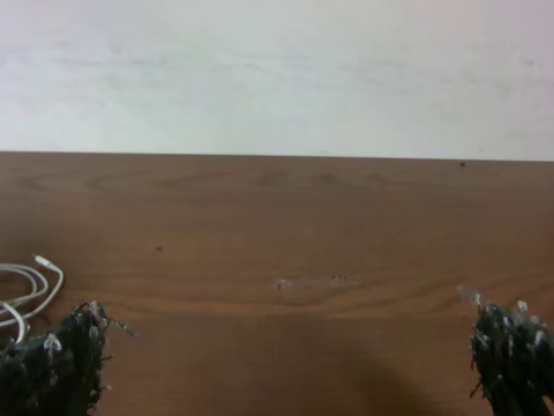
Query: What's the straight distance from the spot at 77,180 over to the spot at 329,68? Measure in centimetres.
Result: around 39.5 cm
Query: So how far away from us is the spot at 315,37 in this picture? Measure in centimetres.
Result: around 53.1 cm
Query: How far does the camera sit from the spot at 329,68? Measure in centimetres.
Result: around 55.3 cm
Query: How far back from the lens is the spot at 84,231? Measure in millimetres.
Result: around 420 mm
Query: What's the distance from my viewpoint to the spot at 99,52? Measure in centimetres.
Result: around 53.2 cm
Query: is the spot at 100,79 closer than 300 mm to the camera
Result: no
